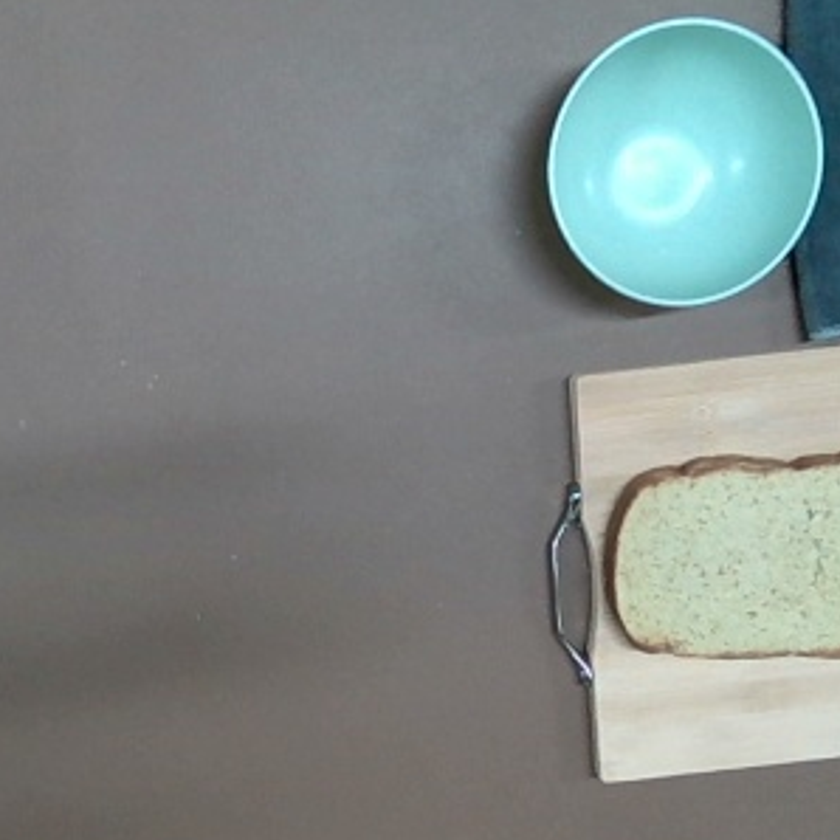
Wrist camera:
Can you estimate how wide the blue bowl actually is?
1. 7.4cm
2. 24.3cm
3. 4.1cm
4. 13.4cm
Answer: 4.
